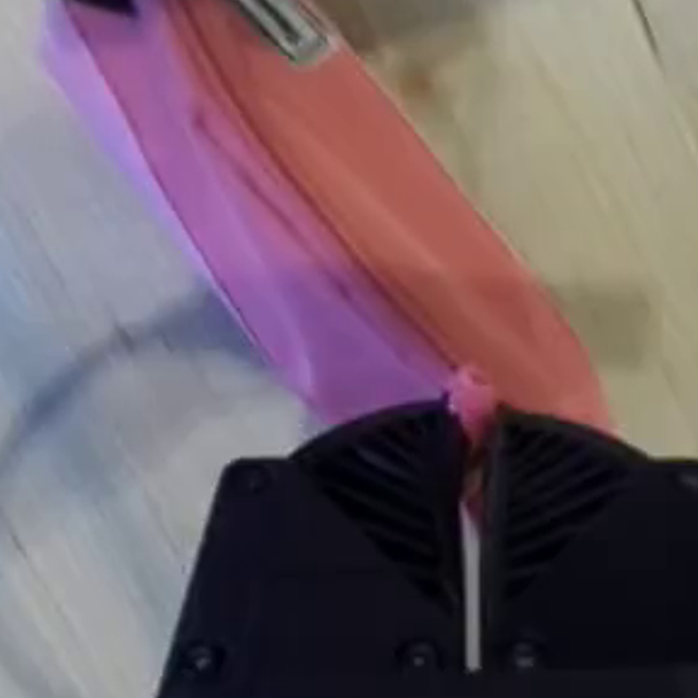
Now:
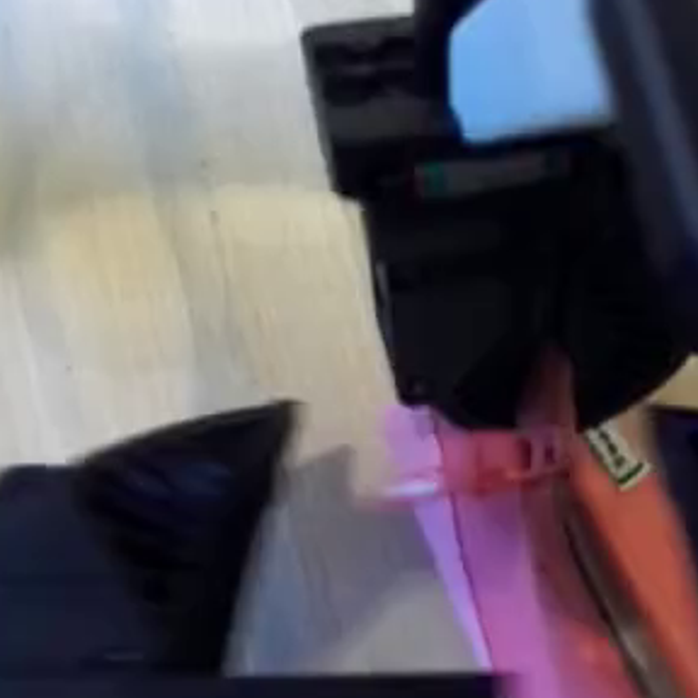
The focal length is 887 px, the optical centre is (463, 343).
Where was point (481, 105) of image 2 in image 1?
out of view
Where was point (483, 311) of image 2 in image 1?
out of view
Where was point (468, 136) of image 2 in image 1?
out of view
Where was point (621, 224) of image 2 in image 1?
out of view
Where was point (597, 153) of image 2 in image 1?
out of view
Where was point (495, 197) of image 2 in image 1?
out of view
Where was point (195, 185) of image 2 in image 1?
out of view
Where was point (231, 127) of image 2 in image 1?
out of view
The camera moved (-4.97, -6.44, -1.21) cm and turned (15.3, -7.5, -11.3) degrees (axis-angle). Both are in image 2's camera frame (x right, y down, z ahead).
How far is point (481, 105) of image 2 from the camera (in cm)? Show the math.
Same point in image 1: out of view, so can't triangulate
Depth by eye ≈ 14.9 cm
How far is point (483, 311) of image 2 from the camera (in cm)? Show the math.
Same point in image 1: out of view, so can't triangulate
Depth by eye ≈ 19.7 cm
